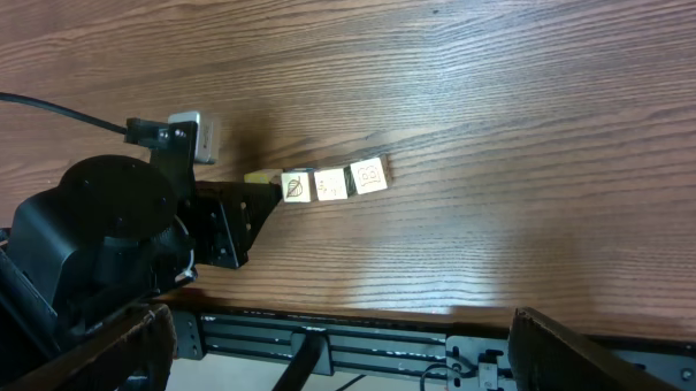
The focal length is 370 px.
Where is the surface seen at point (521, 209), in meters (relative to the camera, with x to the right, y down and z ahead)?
(0.161, 0.013, 0.348)

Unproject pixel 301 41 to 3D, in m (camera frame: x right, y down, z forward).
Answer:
(-0.046, -0.155, 0.372)

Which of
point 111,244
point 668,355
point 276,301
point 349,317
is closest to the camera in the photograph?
point 111,244

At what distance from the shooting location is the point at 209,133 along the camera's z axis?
0.31 meters

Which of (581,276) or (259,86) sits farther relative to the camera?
(259,86)

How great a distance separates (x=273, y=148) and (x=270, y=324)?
0.693 ft

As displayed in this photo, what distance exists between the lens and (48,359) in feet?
0.67

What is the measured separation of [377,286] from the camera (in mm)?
411

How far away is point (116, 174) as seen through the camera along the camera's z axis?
204 mm

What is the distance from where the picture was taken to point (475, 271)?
0.38 m

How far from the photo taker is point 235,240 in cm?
30.1

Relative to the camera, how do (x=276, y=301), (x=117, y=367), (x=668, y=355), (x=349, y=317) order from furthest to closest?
(x=276, y=301)
(x=349, y=317)
(x=668, y=355)
(x=117, y=367)

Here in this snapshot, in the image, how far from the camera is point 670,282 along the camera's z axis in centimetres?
32.6

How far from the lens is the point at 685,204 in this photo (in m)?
0.31

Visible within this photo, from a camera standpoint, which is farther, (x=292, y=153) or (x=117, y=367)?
(x=292, y=153)

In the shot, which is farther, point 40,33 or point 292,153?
point 40,33

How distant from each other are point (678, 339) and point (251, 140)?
44.8cm

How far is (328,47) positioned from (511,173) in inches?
8.32

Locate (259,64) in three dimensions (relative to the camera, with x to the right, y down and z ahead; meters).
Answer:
(-0.094, -0.139, 0.391)

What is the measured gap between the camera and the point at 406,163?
36.9 cm

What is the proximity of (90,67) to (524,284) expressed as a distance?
56.3cm

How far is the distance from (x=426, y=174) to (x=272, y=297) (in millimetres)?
240

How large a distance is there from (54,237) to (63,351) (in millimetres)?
80
